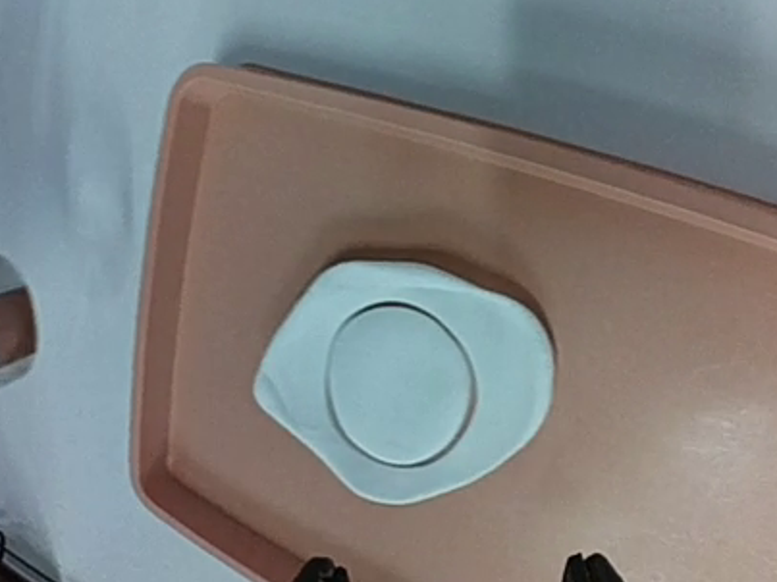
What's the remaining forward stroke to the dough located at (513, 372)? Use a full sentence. The remaining forward travel before the fingers are even with the dough located at (513, 372) is 13.3 cm.
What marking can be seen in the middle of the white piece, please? A round, indented outline
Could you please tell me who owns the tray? I'm afraid the photo doesn't show who owns the tray.
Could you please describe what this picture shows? A flat, irregularly shaped white piece with a round outline pressed into it lies in a shallow orange-brown tray on a pale bluish surface, with two dark gripper tips at the bottom edge.
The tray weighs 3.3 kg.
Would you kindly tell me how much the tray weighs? The tray weighs 3.3 kg.
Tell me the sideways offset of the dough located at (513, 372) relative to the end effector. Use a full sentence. Measured sideways from the fingers, the position of the dough located at (513, 372) is 1.7 cm right.
